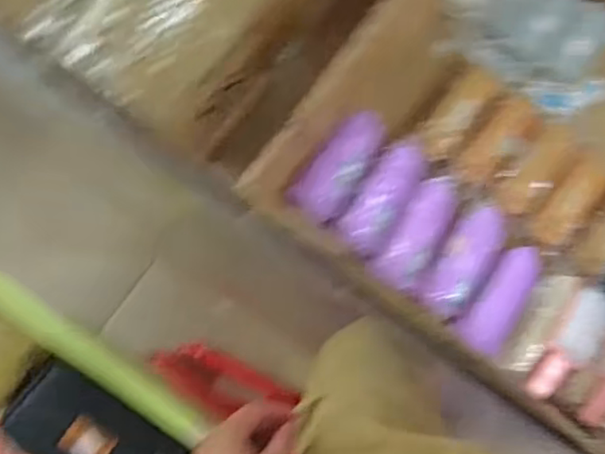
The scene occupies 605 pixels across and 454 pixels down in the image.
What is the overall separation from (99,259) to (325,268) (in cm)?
96.0

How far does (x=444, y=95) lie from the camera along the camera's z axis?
2.592 feet

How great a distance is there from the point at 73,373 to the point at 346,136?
42.4 centimetres

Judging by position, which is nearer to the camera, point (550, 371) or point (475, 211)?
point (550, 371)

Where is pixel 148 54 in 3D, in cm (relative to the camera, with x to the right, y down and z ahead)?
(-18.6, -21.6, 92.2)

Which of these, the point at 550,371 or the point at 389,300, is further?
the point at 389,300

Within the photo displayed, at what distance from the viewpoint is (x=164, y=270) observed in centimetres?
157.7

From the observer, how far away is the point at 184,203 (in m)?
1.545

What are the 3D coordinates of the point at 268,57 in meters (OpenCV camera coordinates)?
(-0.030, -0.194, 0.803)

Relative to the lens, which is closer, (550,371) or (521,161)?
(550,371)

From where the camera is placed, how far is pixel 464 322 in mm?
695

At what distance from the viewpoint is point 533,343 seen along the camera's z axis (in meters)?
0.660

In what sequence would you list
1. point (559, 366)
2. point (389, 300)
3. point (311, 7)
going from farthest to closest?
point (311, 7), point (389, 300), point (559, 366)

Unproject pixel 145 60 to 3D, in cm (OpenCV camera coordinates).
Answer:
(-19.0, -20.9, 92.1)

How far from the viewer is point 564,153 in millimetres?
731

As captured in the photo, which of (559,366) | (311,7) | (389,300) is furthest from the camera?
(311,7)

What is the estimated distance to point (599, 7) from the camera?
0.779 m

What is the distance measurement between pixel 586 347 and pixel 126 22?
72.1cm

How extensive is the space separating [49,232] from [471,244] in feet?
3.633

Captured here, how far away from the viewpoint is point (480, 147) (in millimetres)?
766

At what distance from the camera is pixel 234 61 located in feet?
2.503

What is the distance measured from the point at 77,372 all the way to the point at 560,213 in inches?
23.79
